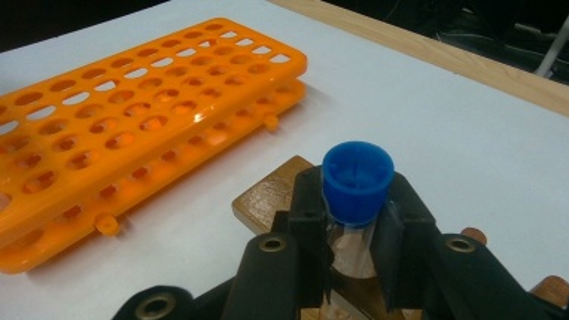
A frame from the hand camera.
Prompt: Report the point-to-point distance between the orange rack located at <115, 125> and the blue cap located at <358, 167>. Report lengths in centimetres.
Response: 18.9 centimetres

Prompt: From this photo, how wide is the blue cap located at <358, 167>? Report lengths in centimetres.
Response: 1.5 centimetres

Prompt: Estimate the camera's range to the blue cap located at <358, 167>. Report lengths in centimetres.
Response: 8.2 centimetres

